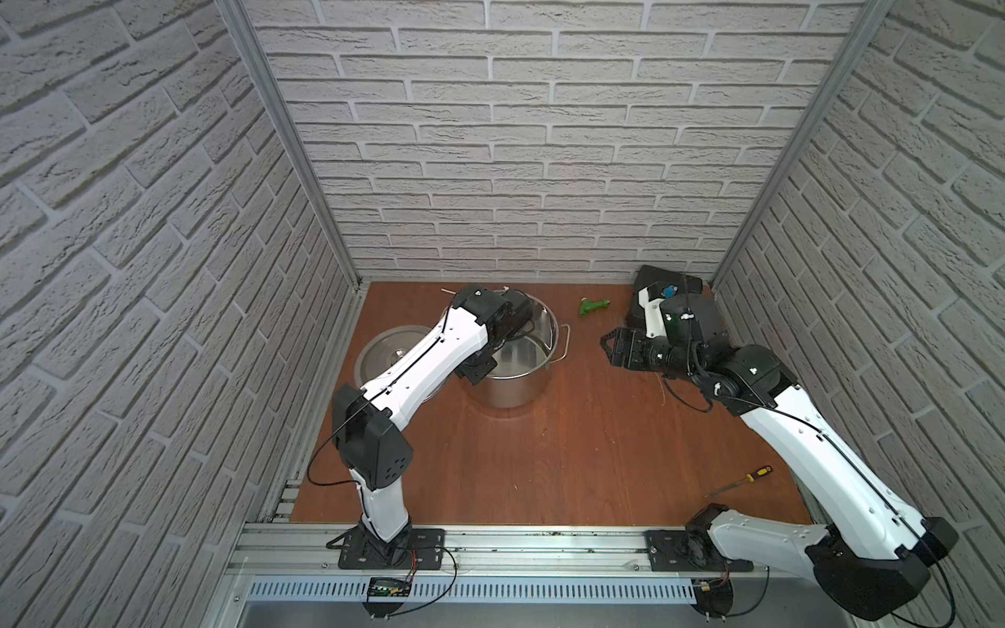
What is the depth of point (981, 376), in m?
0.546
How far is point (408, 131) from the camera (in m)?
0.900
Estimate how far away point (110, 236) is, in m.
0.502
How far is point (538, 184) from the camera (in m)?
1.007
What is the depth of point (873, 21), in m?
0.711
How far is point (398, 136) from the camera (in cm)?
90.7
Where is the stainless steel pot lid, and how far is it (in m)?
(383, 351), 1.034 m
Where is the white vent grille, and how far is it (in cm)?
(345, 590), 71.3 cm
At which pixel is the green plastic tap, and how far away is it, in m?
(586, 305), 1.155 m
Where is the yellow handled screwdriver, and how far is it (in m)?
(749, 479), 0.845 m
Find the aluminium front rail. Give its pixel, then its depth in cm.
(490, 552), 77.0 cm
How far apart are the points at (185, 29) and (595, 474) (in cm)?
112.4
